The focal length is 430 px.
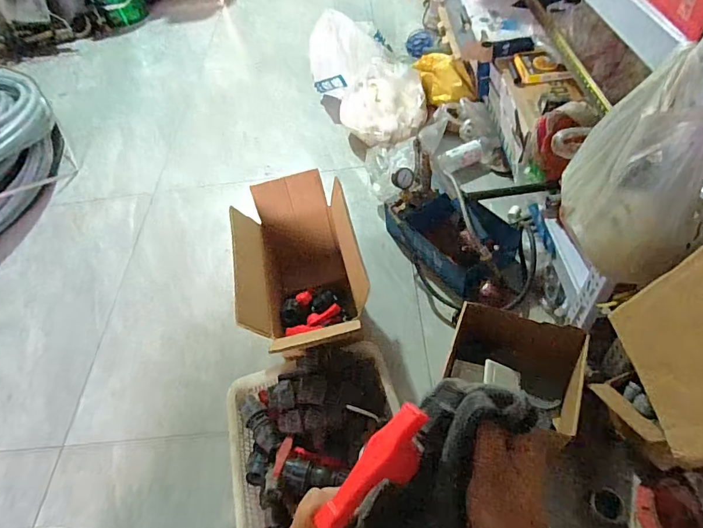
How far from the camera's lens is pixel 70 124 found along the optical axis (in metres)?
1.857

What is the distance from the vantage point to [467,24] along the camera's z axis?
50.51 inches

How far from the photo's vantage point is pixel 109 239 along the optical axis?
133.8 centimetres

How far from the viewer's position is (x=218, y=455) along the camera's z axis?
0.924m

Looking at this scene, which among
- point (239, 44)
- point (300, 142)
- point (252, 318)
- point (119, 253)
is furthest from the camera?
point (239, 44)

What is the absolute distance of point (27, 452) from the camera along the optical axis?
0.931 meters

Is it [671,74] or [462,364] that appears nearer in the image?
[671,74]

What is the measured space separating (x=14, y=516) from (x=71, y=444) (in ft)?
0.477

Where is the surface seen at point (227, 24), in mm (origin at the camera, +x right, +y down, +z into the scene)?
(-686, -1331, 2421)

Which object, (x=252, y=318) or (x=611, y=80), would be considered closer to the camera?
(x=252, y=318)

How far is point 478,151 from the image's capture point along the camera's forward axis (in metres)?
1.314

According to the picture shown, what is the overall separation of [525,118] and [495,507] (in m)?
0.963

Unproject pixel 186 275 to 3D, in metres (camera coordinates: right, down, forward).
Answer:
(-0.457, 0.033, 1.211)

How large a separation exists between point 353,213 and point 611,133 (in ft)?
2.510

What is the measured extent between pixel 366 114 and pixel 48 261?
40.77 inches

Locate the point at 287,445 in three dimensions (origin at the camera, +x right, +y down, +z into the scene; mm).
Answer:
(-114, 325, 778)

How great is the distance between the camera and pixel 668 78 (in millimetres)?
480

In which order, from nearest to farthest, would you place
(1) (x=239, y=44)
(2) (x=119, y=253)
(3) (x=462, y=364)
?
(3) (x=462, y=364)
(2) (x=119, y=253)
(1) (x=239, y=44)

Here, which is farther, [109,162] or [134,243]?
[109,162]

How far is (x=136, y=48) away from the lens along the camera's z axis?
2325 mm

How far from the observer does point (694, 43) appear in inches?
19.04

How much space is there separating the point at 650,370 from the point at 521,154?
0.673 metres

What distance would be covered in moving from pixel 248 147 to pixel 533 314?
111.2 centimetres
